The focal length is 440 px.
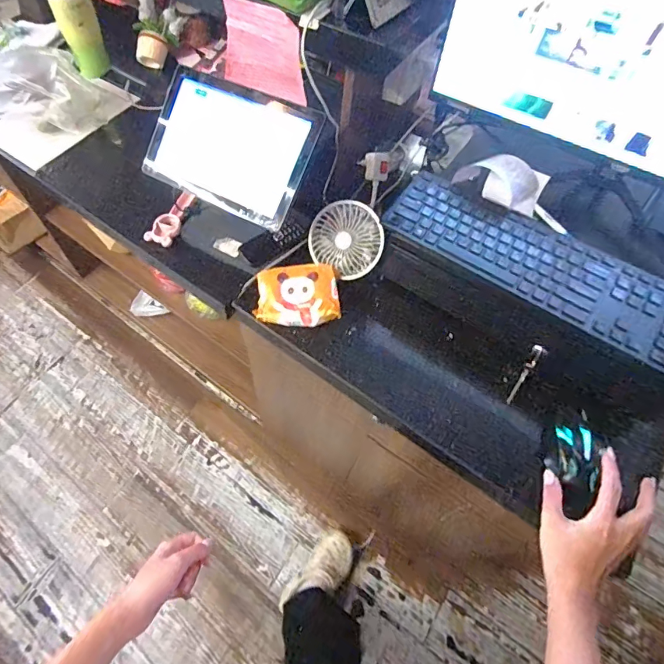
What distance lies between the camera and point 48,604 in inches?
46.19

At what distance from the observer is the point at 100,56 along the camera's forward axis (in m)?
0.922

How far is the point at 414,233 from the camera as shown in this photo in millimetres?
623

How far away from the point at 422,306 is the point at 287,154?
0.318 meters

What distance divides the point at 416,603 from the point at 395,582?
7.0 cm

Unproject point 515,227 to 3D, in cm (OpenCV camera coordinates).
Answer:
(24.7, -14.6, 62.2)

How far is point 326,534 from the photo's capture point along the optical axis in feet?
4.232

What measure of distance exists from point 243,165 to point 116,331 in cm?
110.6

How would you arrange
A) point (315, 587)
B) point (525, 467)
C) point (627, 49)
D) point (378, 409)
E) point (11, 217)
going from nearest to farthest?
point (627, 49), point (525, 467), point (378, 409), point (315, 587), point (11, 217)

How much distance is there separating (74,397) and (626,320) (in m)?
1.498

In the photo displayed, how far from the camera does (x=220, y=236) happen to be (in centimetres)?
72.4

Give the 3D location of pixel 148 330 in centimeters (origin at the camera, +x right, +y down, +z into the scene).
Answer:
(-64.8, -1.0, 147.9)

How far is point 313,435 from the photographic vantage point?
53.83 inches

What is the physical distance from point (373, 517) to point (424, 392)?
0.780 m

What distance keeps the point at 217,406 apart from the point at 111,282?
0.602 meters

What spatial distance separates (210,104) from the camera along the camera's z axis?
0.602 meters

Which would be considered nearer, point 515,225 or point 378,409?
point 515,225

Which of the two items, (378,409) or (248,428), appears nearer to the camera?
(378,409)

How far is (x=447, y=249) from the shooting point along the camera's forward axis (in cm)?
61.4

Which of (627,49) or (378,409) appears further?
(378,409)

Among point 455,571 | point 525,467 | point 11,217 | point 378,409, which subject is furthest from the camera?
point 11,217

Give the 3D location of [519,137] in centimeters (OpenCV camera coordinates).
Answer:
(29.4, -31.3, 71.0)

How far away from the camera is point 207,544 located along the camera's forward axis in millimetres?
557
